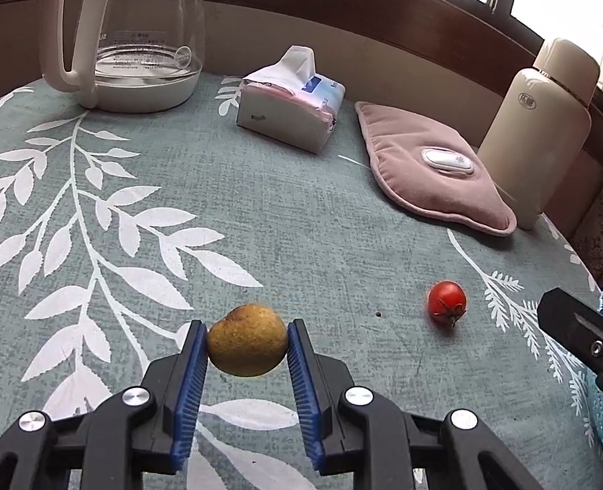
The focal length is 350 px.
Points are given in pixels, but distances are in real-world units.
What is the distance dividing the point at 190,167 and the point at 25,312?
6.38 inches

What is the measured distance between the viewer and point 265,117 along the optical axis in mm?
331

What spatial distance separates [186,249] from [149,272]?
1.11 inches

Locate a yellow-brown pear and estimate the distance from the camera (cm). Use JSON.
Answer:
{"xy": [247, 340], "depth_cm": 10.9}

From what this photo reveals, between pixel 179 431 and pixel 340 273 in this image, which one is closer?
pixel 179 431

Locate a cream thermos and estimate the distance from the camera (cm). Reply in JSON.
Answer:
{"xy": [534, 133], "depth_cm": 33.6}

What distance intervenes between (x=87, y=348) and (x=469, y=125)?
697mm

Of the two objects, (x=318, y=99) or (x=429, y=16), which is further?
(x=429, y=16)

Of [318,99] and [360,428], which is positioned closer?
[360,428]

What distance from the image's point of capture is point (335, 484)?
128mm

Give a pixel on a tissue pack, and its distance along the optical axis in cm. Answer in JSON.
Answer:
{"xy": [291, 107], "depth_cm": 31.9}

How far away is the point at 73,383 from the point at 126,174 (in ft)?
0.526

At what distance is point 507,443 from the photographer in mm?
162

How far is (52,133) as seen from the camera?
236 mm

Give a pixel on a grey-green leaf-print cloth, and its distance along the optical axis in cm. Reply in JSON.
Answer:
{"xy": [80, 235], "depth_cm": 17.8}

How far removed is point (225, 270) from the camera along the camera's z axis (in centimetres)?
19.7

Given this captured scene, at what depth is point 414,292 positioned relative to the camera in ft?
0.776

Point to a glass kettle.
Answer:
(137, 18)

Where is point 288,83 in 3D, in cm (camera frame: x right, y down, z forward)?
(-0.9, -16.4, 33.2)

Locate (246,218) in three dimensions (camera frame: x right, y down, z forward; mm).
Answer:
(-37, -18, 234)

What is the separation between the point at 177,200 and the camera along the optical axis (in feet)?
0.743

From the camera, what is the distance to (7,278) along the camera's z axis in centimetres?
13.8
